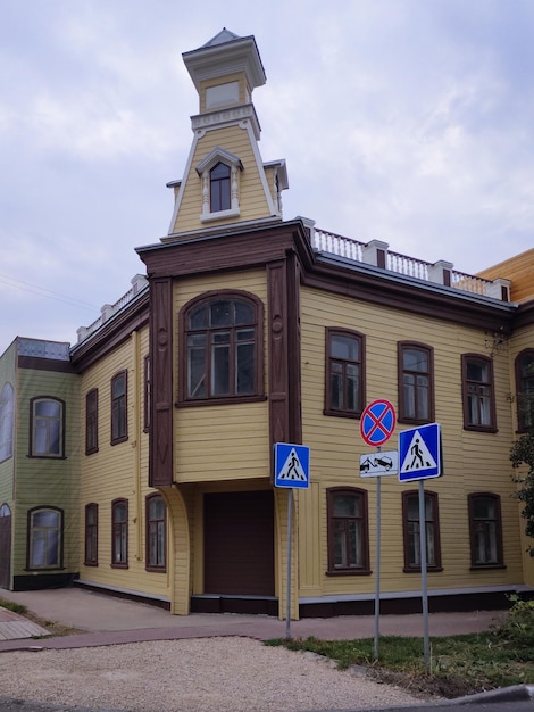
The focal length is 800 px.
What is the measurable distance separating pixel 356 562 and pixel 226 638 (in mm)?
4650

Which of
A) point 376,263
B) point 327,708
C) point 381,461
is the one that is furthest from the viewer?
point 376,263

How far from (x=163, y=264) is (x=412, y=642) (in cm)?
855

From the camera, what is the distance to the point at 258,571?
1577 cm

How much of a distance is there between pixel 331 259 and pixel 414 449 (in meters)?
7.78

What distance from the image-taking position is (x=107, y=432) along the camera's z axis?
2197 cm

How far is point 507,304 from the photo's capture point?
19.7 meters

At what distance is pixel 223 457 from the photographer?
15062 mm

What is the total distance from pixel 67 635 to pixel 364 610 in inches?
229

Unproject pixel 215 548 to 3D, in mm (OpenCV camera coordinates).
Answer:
(-1043, 3885, 16234)

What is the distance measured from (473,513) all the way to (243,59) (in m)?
11.3

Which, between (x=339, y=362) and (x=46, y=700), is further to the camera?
(x=339, y=362)

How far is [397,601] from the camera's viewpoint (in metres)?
16.4

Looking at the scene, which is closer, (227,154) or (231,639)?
(231,639)

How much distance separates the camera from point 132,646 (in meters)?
11.6

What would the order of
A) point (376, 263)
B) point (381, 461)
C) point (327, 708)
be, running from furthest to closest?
point (376, 263) → point (381, 461) → point (327, 708)

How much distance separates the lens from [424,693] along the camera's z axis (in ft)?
28.6

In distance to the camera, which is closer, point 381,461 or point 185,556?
point 381,461

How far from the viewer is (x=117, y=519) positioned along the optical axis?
2092 cm

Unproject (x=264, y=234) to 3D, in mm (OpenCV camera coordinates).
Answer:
(-54, -2321, 15438)

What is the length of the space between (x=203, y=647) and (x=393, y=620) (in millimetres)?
5142

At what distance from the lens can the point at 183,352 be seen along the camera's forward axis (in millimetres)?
15758

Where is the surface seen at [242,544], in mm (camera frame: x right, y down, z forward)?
(-486, 3742, 16016)
